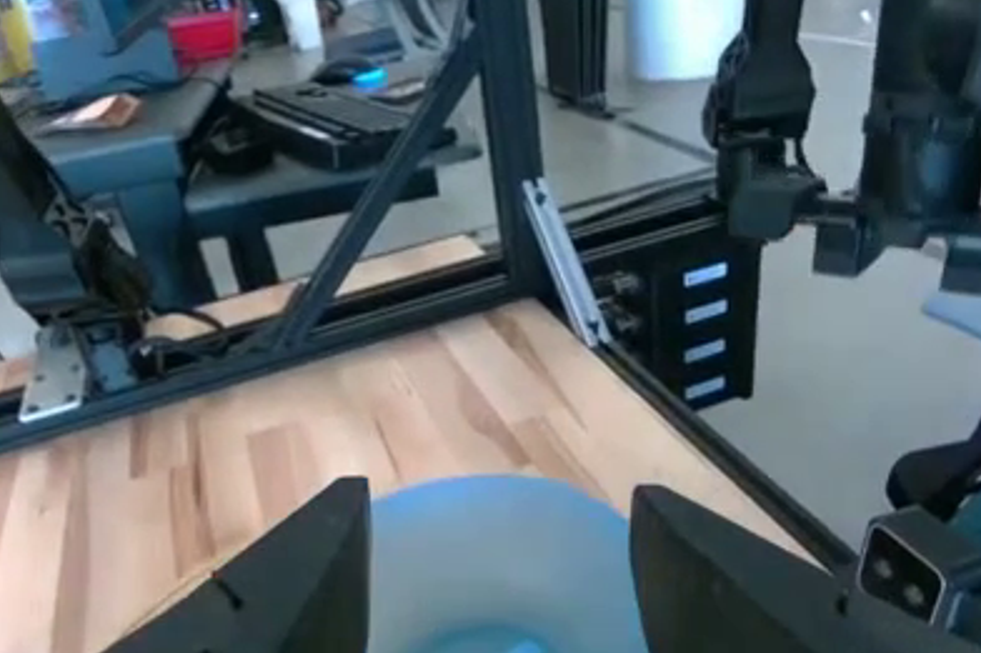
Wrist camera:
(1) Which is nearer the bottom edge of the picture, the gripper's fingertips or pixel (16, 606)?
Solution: Pixel (16, 606) is closer to the bottom edge than the gripper's fingertips.
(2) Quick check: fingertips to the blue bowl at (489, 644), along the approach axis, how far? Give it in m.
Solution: The blue bowl at (489, 644): 0.241m.
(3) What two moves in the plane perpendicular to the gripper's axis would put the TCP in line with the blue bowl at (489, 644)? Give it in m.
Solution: It's 0.016m right and 0.211m down.
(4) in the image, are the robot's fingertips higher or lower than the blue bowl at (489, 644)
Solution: The robot's fingertips are higher in the image.
